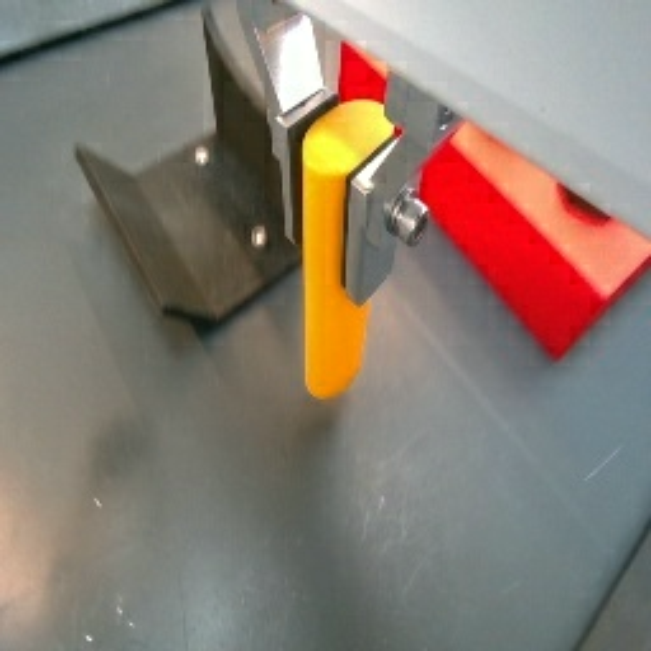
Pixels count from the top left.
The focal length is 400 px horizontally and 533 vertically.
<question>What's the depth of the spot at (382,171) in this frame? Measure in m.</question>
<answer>~0.112 metres</answer>
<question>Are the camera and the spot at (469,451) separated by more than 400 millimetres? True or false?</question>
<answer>False</answer>
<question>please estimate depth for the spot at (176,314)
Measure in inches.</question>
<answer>~8.3 inches</answer>
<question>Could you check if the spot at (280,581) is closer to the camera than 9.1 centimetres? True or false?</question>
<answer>False</answer>
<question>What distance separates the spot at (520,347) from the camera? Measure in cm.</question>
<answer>~24.6 centimetres</answer>
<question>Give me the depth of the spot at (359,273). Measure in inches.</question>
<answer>~5.4 inches</answer>
